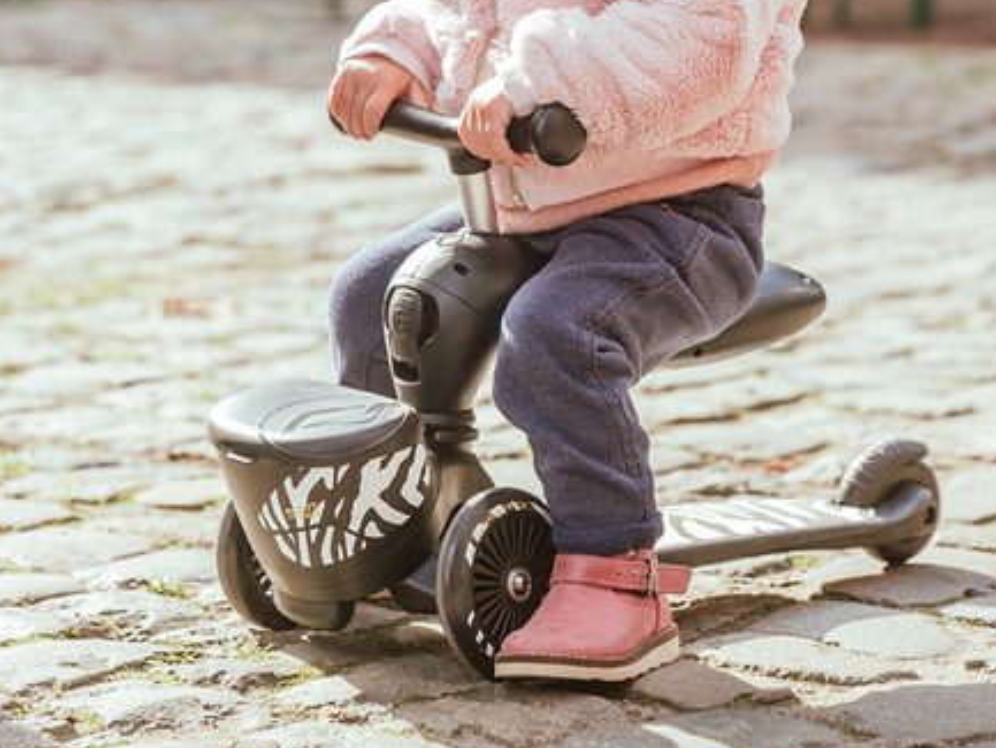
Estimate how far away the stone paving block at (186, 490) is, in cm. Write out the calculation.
Edge pixels: (133, 499), (227, 490)
Real size ≈ 12.6 cm
Apparent size = √((227 - 133)² + (499 - 490)²) = 94 px
Focal length ≈ 4360 px
Distance from the camera = focal length × real size / apparent size = 4360 × 12.6 / 94 = 584.4 cm
